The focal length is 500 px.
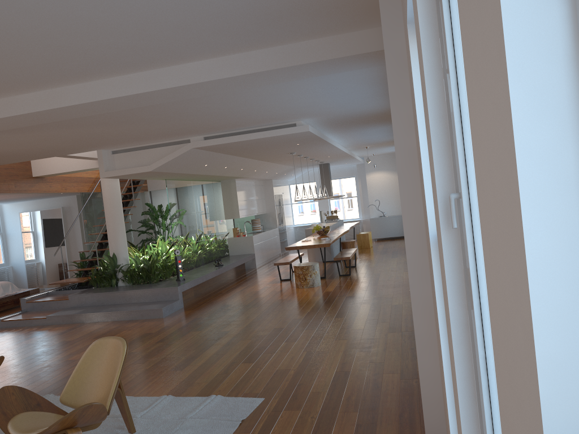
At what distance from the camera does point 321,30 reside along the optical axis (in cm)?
372

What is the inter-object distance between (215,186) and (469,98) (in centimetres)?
1186

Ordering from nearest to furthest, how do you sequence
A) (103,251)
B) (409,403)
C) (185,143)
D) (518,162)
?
(518,162), (409,403), (185,143), (103,251)

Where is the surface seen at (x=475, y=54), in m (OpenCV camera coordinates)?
(0.19, -0.17, 0.51)

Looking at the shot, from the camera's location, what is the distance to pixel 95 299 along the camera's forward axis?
8648 millimetres

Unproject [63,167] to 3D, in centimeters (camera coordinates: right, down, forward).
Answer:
(-422, -92, 934)

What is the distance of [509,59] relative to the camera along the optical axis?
378 millimetres

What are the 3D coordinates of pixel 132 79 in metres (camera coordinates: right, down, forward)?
(-1.34, -1.17, 4.28)

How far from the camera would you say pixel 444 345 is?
2405mm

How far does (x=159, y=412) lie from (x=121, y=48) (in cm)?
282

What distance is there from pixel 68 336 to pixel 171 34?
17.4ft

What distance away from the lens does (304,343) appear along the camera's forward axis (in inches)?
216

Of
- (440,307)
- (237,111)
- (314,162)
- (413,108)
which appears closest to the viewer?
(440,307)

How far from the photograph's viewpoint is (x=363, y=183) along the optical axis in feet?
55.0

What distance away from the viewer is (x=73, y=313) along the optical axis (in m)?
8.11

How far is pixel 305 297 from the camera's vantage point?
317 inches

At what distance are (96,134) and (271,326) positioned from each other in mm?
3342

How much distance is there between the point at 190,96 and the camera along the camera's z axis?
462cm

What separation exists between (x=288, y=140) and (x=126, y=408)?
523cm

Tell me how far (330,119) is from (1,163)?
5325 millimetres

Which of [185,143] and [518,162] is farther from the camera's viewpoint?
[185,143]

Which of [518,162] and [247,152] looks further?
[247,152]
